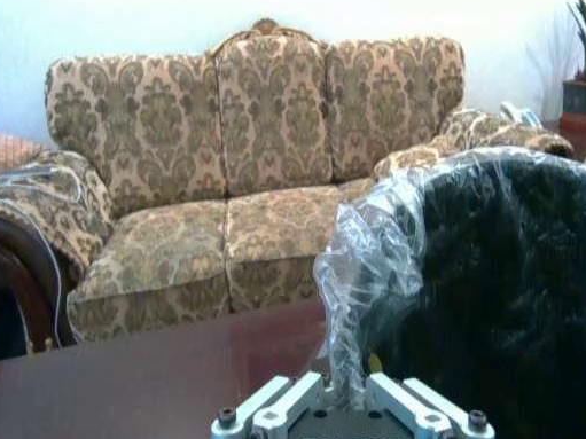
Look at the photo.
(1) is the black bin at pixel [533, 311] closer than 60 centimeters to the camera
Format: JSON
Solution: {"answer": true}
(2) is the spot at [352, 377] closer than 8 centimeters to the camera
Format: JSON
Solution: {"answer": false}
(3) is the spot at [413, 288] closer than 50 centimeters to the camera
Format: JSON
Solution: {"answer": true}
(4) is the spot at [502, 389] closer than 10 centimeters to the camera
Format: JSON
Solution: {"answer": false}
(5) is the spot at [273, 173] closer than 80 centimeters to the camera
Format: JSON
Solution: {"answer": false}
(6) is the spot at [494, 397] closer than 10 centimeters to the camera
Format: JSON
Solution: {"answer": false}
